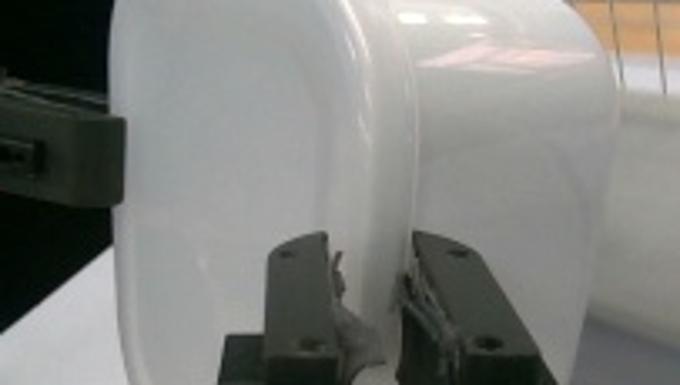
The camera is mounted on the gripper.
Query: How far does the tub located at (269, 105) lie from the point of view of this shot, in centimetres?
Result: Looks like 14.9 centimetres.
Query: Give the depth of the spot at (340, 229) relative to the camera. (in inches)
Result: 4.9 inches.
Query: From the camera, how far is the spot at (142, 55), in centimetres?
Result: Roughly 18.8 centimetres from the viewpoint.
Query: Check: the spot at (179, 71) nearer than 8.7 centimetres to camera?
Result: nope
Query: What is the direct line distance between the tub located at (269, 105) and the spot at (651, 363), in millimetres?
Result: 235 millimetres or so.
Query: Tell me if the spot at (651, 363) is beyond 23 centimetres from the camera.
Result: yep
